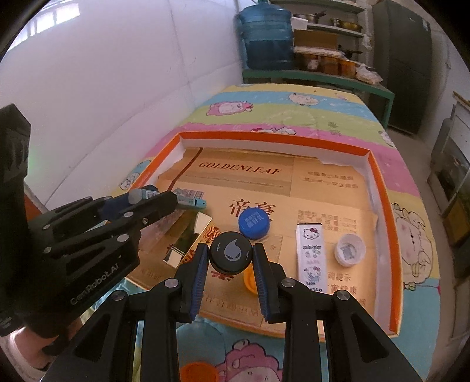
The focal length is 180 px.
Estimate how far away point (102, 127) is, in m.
0.227
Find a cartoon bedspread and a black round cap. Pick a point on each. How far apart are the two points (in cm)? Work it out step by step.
Cartoon bedspread: pixel (320, 113), depth ≈ 34.4 cm
Black round cap: pixel (231, 252), depth ≈ 11.5 cm
Offset in the image plane ≈ 31.0 cm
Depth offset = 34.4 - 11.5 = 22.9 cm
Total distance = sqrt(offset in the image plane^2 + depth offset^2) = sqrt(31.0^2 + 22.9^2) = 38.5 cm
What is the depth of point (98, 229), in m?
0.083
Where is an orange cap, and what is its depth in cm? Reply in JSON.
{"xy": [248, 276], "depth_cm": 14.2}
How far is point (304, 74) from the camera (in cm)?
66.1
